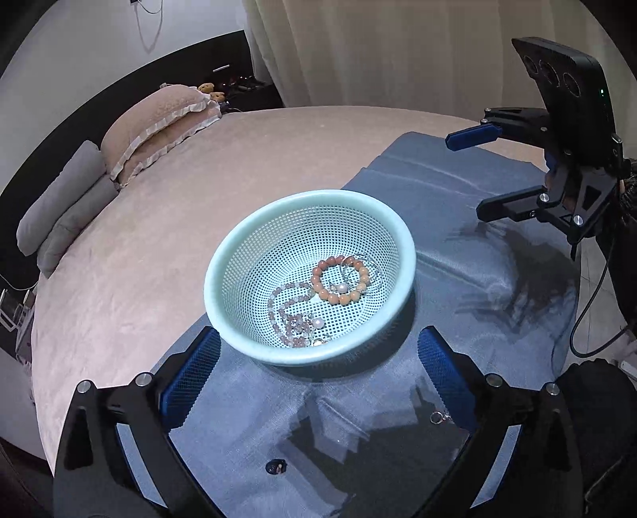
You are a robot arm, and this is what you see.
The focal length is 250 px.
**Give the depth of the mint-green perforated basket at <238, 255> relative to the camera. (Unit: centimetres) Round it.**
27 centimetres

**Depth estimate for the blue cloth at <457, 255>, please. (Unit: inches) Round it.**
11 inches

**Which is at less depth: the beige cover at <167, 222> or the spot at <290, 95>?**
the beige cover at <167, 222>

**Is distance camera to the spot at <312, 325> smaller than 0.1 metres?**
no

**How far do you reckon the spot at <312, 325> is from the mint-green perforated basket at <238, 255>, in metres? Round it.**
0.12 metres

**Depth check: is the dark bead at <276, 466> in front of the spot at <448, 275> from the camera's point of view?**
yes

